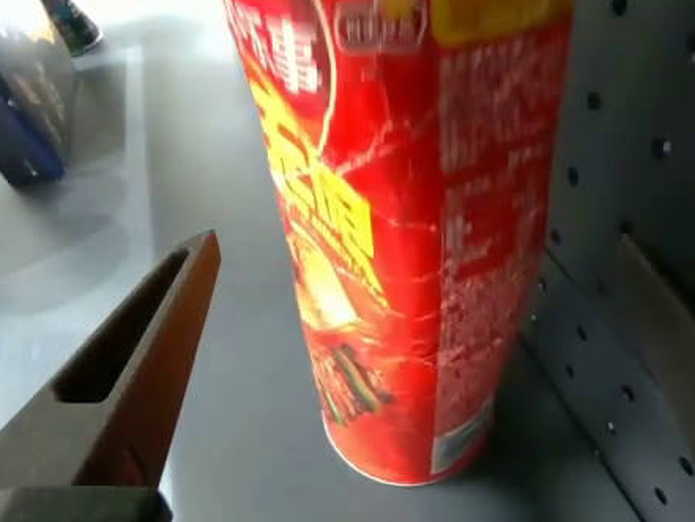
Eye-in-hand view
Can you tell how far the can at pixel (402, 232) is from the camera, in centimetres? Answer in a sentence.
The estimated depth of the can at pixel (402, 232) from the camera is 9.1 centimetres.
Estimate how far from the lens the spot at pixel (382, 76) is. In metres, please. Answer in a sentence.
The estimated depth of the spot at pixel (382, 76) from the camera is 0.070 metres.
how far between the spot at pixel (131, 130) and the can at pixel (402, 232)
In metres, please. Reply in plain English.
Straight-line distance, the spot at pixel (131, 130) to the can at pixel (402, 232): 0.345 metres.
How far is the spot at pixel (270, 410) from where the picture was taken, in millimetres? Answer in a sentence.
The depth of the spot at pixel (270, 410) is 216 millimetres.
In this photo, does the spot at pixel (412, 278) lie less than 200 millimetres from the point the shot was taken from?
yes
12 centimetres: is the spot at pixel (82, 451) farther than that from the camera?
no
